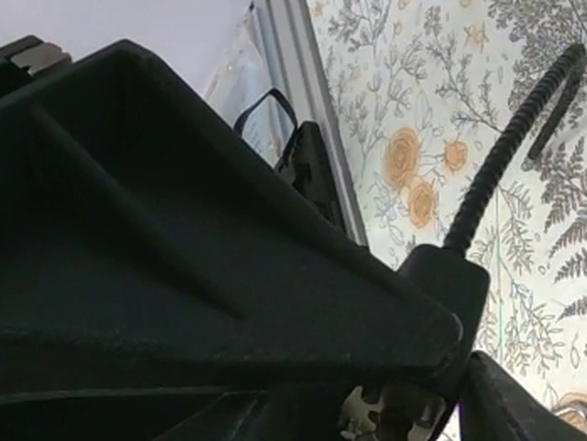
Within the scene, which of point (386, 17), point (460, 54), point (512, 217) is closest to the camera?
point (512, 217)

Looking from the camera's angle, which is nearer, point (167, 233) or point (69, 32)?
point (167, 233)

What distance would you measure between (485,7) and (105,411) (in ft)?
1.098

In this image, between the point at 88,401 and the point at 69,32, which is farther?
the point at 69,32

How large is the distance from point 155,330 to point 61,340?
14 mm

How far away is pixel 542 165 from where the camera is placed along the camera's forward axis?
1.143ft

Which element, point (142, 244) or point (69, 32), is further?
point (69, 32)

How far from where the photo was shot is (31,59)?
138mm

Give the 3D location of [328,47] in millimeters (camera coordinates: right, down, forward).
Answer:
(29, -133, 575)

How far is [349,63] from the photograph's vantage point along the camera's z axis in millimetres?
542

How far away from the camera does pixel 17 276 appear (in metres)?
0.118

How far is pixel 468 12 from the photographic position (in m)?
0.419

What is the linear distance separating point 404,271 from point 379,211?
0.346 meters

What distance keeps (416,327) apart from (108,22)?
26.28 inches

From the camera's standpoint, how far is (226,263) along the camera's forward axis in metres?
0.124

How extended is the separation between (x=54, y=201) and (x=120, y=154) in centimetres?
1.7

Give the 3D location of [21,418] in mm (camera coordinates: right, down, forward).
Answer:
(-52, 38, 144)

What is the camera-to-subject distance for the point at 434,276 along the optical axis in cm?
13.3

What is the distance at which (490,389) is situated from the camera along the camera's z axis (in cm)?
11.1

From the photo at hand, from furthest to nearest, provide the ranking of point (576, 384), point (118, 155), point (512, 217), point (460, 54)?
point (460, 54)
point (512, 217)
point (576, 384)
point (118, 155)

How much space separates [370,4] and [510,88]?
17.5cm

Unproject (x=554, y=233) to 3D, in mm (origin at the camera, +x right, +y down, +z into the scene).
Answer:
(125, 6, 336)

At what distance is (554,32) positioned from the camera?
354 millimetres
